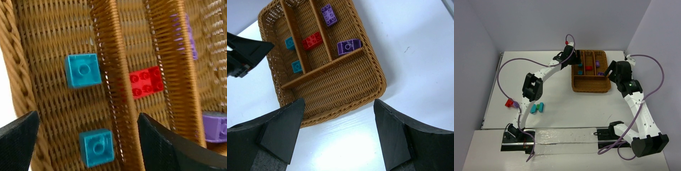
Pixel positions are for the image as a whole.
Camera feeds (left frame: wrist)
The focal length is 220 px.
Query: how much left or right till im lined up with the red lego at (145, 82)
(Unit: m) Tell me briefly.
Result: 0.064 m right or so.
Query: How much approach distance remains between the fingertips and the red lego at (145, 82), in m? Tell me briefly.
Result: Around 0.090 m to go.
